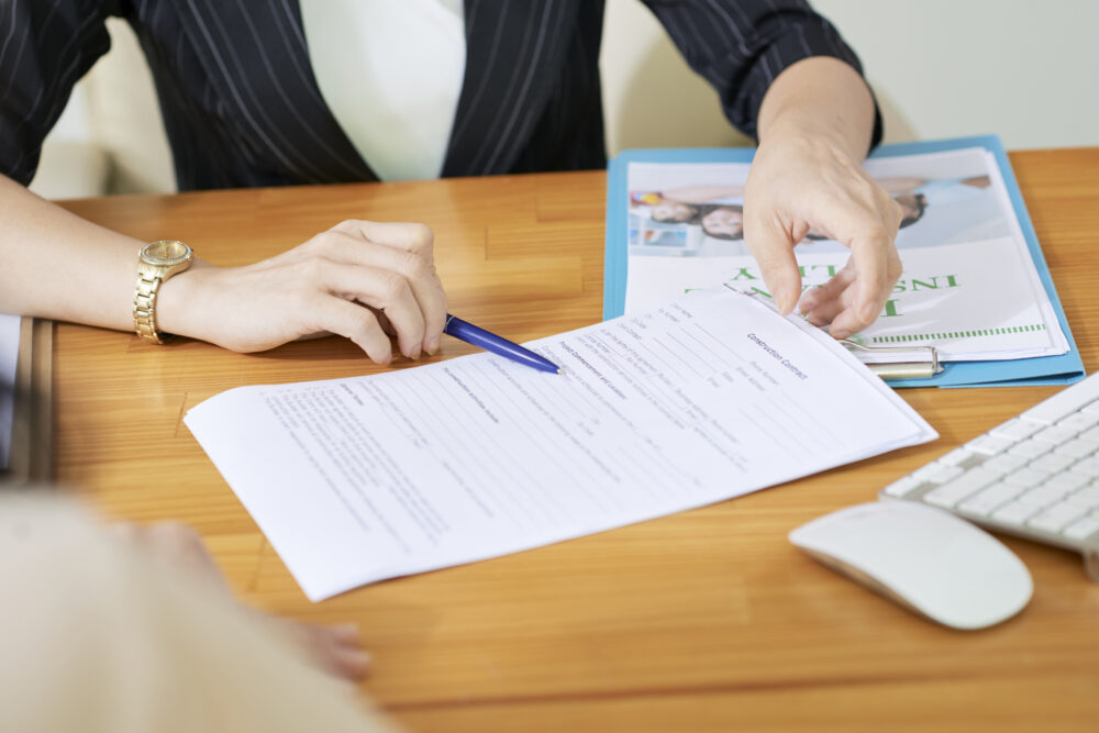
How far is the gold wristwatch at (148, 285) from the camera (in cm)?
136.1
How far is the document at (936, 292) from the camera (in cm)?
139.8
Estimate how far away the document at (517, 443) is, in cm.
121.9
